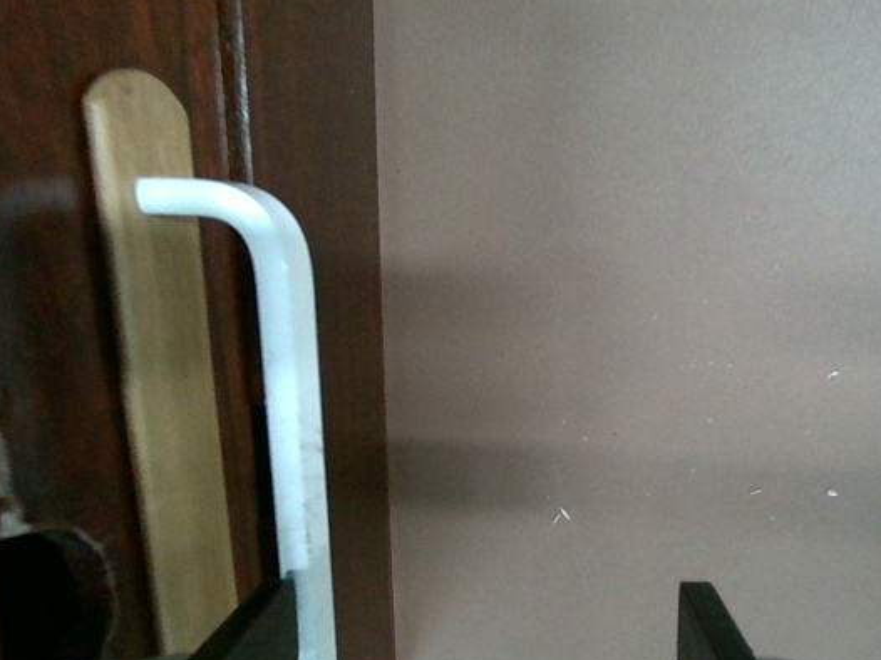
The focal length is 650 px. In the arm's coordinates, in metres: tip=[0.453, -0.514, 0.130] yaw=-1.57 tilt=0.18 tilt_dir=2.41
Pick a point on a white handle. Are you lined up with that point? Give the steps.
White handle: pixel (300, 515)
Where the gripper would land: (540, 439)
Gap right in the picture ≈ -0.038 m
Gap up in the picture ≈ 0.034 m, ignoring height (the point only appears below the landing spot because of the viewpoint)
Picture right, in the arm's axes = (cos(yaw), sin(yaw)) = (cos(-1.57), sin(-1.57)) = (0.001, -1.000)
Picture up, in the arm's axes = (-sin(yaw), cos(yaw)) = (1.000, 0.001)
Move = gap right · picture right + gap up · picture up = -0.038 · (0.001, -1.000) + 0.034 · (1.000, 0.001) = (0.034, 0.038) m
New position = tip + move = (0.453, -0.514) + (0.034, 0.038) = (0.487, -0.476) m
Distance to move = √(0.034² + 0.038²) = 0.051 m
Lined up (within 0.02 m)? 0.051 ≥ 0.02, so no
